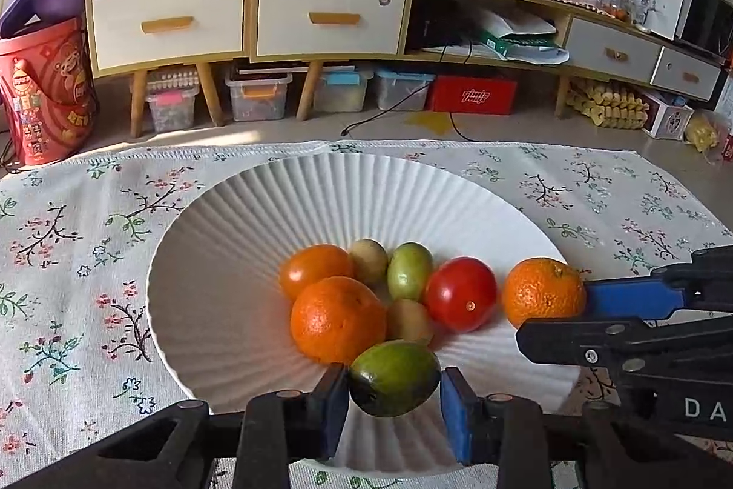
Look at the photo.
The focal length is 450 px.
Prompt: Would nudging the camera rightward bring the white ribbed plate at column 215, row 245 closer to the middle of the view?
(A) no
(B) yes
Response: (A)

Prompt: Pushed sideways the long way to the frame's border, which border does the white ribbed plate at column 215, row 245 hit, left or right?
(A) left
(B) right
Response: (B)

